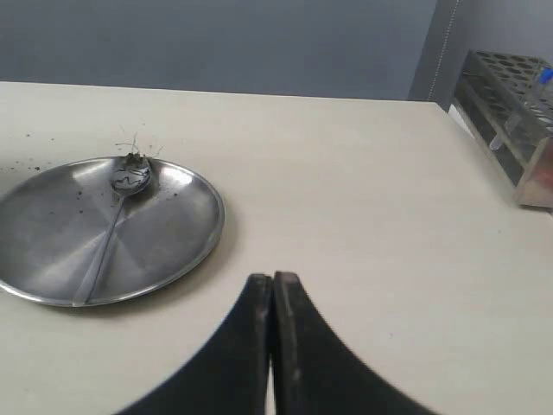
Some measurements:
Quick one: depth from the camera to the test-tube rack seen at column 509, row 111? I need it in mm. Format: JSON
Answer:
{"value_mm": 513}
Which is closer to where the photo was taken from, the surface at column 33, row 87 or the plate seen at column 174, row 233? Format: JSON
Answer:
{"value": "plate seen at column 174, row 233"}
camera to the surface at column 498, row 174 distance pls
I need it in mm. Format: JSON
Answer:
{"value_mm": 536}
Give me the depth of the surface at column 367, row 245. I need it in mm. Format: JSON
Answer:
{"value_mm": 408}
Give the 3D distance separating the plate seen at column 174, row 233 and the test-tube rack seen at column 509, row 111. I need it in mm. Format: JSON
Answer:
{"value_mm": 414}
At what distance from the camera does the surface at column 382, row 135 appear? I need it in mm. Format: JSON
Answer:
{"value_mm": 599}
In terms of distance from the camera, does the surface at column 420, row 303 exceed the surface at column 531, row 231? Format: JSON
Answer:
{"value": false}
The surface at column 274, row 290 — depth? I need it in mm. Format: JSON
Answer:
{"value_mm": 103}
